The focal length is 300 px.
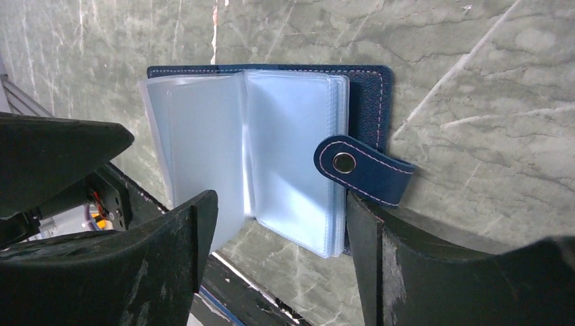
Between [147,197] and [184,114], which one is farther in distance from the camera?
[147,197]

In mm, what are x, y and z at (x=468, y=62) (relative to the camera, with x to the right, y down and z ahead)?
(65, -37, 107)

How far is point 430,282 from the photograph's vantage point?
2.37 inches

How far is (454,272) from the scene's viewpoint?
5.1 cm

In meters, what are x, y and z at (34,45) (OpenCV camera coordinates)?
(-0.325, -0.146, 0.366)

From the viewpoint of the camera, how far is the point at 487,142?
11.2 centimetres

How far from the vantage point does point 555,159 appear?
0.333 feet

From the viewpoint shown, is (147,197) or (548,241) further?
(147,197)

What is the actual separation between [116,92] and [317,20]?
0.747 ft

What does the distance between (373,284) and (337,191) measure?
2.15 inches

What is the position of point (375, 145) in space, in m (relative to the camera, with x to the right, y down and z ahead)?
(0.039, -0.008, 0.137)

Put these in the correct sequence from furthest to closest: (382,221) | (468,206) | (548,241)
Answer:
1. (468,206)
2. (382,221)
3. (548,241)

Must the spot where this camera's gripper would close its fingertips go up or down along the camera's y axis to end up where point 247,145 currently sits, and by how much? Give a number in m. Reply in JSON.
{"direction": "up", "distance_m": 0.028}

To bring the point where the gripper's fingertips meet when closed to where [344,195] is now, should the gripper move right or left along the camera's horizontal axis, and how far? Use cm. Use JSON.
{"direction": "right", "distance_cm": 3.2}

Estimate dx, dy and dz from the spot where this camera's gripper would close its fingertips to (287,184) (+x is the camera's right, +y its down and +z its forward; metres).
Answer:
(0.003, -0.006, 0.016)

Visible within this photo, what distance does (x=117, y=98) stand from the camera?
0.921ft

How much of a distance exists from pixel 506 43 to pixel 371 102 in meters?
0.052

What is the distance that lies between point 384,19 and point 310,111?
4.9 cm

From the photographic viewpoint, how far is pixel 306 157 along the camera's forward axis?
0.150 metres

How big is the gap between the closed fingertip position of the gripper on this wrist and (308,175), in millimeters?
18

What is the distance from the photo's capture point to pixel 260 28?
15.7cm

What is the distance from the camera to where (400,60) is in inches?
4.77

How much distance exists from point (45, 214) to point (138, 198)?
118 mm

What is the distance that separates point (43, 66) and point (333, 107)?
0.424 m

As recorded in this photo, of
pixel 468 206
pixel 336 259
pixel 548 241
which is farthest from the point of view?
pixel 336 259

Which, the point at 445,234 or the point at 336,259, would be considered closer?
the point at 445,234

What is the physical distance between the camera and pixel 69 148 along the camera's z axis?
140mm
